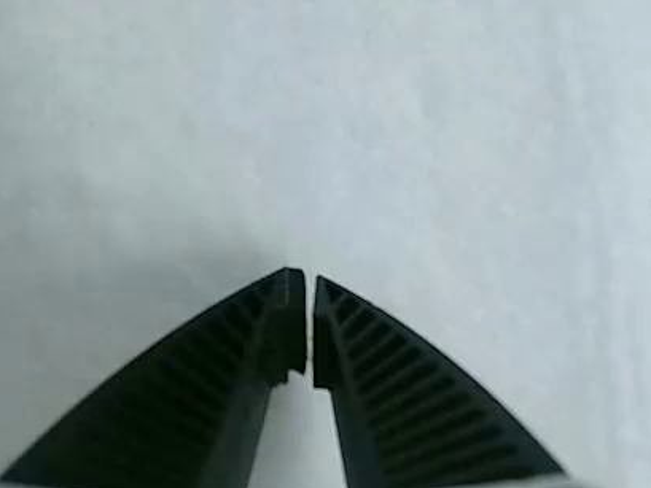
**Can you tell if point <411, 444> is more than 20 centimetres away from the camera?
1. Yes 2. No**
2. No

